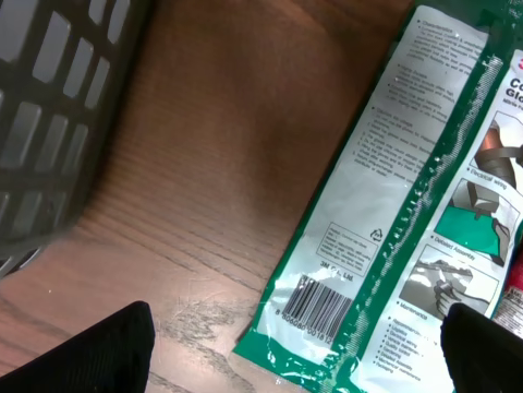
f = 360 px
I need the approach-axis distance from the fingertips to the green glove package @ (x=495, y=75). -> 16.3 cm
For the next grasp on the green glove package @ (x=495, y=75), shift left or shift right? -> Right
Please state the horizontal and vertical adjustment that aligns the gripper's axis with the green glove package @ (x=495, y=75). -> 12.8 cm right and 4.5 cm up
